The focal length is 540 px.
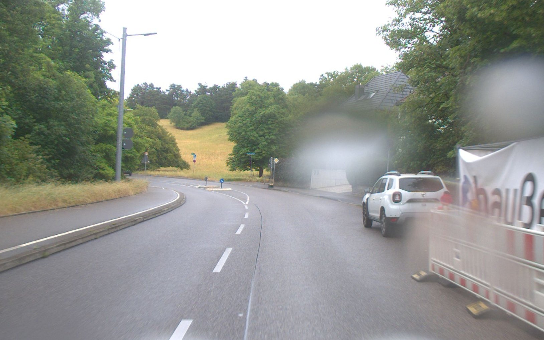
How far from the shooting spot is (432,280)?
26.5 ft

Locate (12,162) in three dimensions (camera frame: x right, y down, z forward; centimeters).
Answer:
(-1031, -29, 2174)

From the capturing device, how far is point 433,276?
318 inches

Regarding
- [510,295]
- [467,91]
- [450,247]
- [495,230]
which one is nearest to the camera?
[510,295]

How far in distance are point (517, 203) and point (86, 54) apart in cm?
4689

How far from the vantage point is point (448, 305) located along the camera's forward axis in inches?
266

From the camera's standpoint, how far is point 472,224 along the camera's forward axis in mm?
6733

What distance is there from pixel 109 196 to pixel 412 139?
14.6 meters

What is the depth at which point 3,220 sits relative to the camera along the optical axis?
14427 millimetres

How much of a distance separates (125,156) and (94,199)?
15791mm

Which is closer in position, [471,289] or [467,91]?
[471,289]

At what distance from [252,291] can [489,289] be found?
3.00m

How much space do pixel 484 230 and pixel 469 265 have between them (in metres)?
0.69

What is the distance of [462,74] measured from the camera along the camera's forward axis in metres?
14.1

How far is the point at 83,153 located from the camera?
2884 cm

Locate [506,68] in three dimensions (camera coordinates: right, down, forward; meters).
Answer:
(5.38, -2.22, 12.20)

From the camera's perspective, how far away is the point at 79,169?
94.8ft

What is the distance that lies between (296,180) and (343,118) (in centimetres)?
892

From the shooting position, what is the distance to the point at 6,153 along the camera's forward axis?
19760 millimetres

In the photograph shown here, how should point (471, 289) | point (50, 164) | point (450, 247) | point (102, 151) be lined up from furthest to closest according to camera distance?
point (102, 151)
point (50, 164)
point (450, 247)
point (471, 289)

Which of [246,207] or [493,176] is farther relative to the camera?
[246,207]

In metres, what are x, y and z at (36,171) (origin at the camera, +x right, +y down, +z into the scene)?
(-10.31, 0.07, 23.92)

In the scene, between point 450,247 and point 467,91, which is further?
point 467,91
